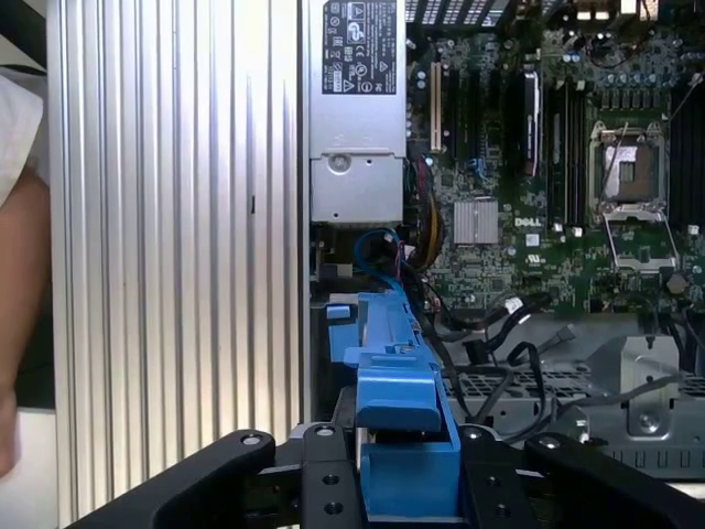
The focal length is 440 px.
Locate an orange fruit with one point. Orange fruit not visible.
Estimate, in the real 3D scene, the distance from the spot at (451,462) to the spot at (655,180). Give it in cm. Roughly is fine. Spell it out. Forty-six centimetres.
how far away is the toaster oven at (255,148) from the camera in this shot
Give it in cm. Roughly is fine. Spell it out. Not in frame.
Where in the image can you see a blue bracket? (398,401)
